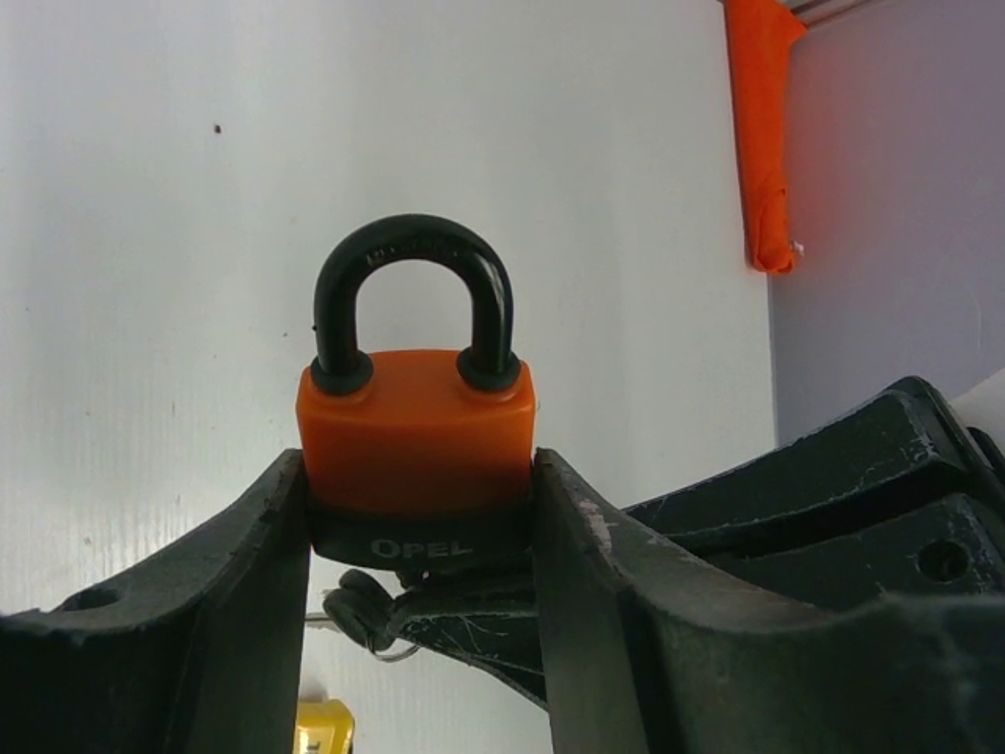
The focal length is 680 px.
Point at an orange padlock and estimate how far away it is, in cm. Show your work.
Location: (416, 417)
Edges: (299, 393), (533, 393)
Apparent span = 533 - 299 = 234 px
True span: about 4.0 cm
Distance from the camera = focal length * true span / apparent span = 680 * 4.0 / 234 = 11.6 cm
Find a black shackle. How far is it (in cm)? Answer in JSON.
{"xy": [407, 236], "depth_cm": 10.1}
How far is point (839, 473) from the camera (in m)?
0.14
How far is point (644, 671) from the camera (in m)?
0.07
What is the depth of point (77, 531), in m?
0.30
